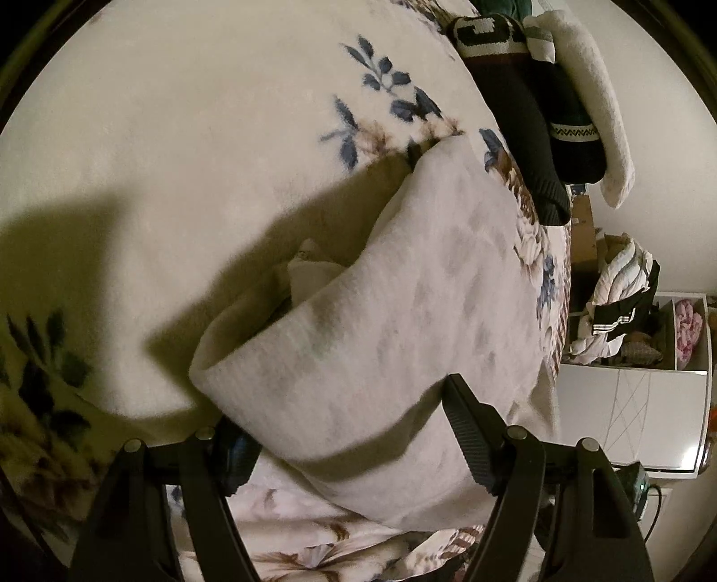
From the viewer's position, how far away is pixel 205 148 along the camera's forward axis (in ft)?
0.272

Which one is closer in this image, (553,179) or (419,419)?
(419,419)

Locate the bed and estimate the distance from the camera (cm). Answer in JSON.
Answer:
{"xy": [202, 134], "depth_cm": 8.1}

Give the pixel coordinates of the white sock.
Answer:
(600,112)

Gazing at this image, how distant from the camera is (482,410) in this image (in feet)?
0.293

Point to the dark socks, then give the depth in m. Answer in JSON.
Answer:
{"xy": [528, 112], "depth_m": 0.228}

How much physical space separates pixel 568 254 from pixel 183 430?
28.92 inches

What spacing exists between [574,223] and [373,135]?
5.662 ft

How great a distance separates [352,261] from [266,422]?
3.23 inches

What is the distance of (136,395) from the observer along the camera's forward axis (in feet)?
0.249

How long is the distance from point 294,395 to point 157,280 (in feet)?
0.209

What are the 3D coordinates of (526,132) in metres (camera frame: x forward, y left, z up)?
(0.247, -0.207, 0.212)

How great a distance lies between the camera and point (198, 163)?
8.2 cm

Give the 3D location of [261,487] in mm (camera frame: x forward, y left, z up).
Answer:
(111, 49, -93)

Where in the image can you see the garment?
(403,314)

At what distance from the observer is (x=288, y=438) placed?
82 mm

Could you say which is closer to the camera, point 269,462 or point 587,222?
point 269,462

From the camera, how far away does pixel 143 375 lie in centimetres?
7.8

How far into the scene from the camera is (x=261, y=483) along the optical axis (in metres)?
0.109

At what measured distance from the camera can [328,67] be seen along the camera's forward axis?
11.2cm

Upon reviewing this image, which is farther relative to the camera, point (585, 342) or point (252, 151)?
point (585, 342)
